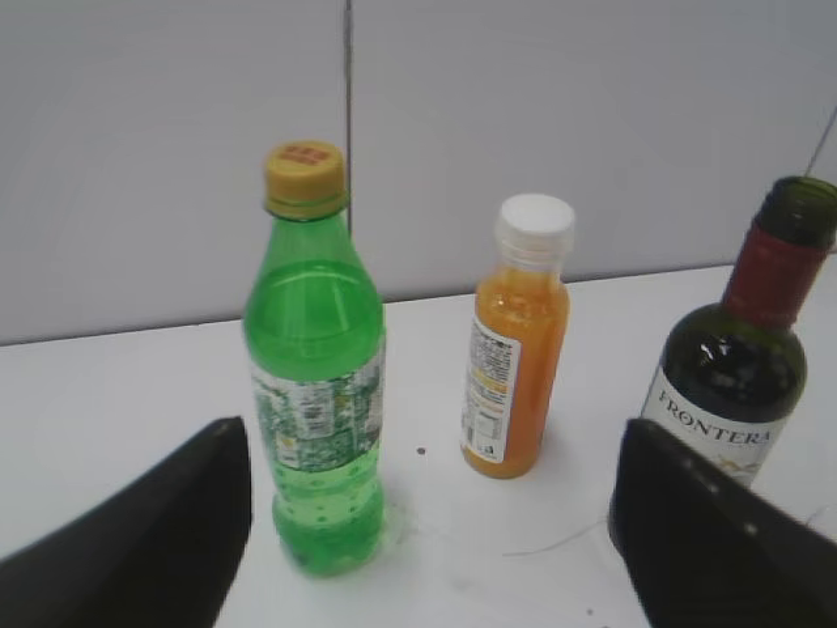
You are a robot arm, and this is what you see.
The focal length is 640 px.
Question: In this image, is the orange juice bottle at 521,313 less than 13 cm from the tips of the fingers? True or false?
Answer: false

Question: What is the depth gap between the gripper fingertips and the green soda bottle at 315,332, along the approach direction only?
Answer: 12.2 cm

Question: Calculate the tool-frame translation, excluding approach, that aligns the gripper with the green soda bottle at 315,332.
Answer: 4.4 cm to the left / 2.6 cm down

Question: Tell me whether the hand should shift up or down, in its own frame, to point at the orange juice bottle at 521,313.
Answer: down

